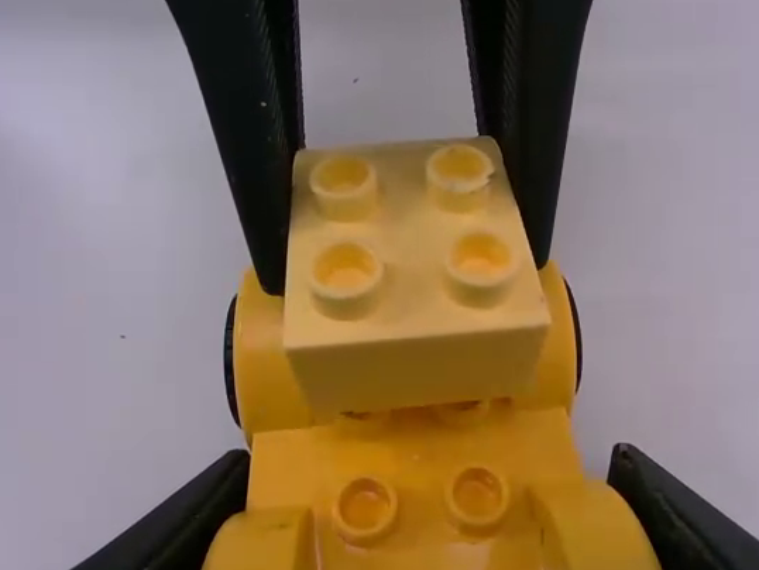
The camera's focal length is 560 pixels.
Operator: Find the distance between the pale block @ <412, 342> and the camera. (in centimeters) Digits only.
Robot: 7
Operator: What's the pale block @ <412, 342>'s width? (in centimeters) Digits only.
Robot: 3
